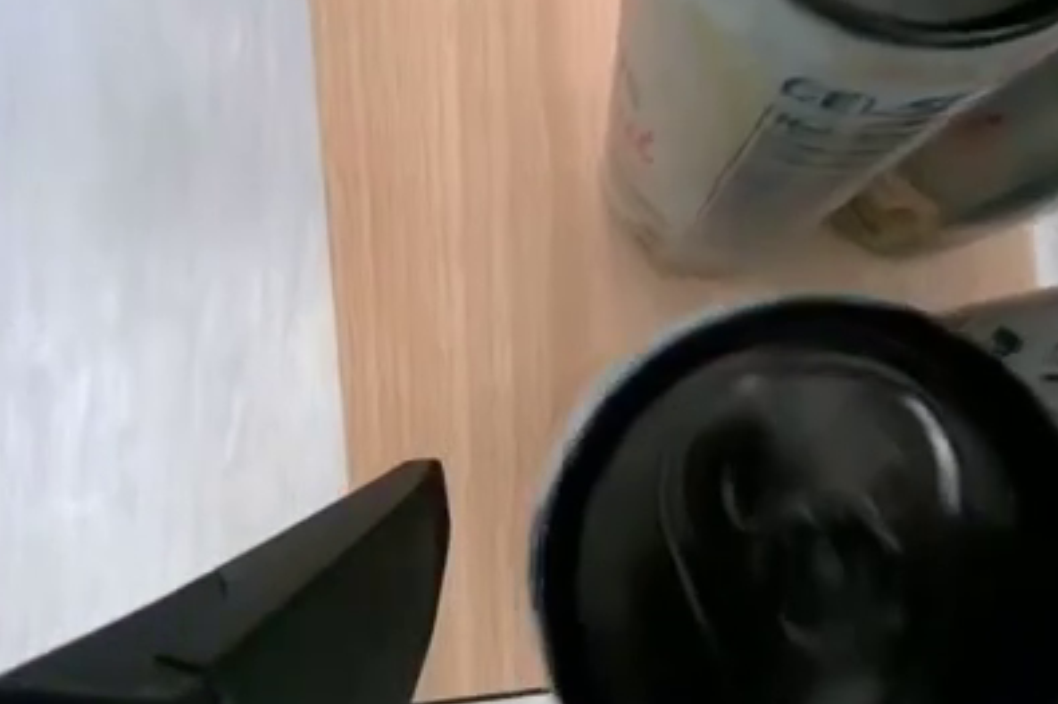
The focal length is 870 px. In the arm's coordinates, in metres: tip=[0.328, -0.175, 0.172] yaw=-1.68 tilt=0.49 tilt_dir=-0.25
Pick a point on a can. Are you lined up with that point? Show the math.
Can: pixel (842, 4)
Where the gripper would land: (637, 485)
Error right in the image ≈ 0.007 m
Error up in the image ≈ 0.050 m
Image right, in the arm's axes = (cos(yaw), sin(yaw)) = (cos(-1.68), sin(-1.68)) = (-0.109, -0.994)
Image up, in the arm's axes = (-sin(yaw), cos(yaw)) = (0.994, -0.109)
Move = error right × image right + error up × image up = 0.007 × (-0.109, -0.994) + 0.050 × (0.994, -0.109) = (0.049, -0.012) m
Goal = tip + move = (0.328, -0.175) + (0.049, -0.012) = (0.377, -0.187) m
Distance to move = √(0.049² + (-0.012)²) = 0.050 m
Lined up (within 0.02 m)? 0.050 ≥ 0.02, so no
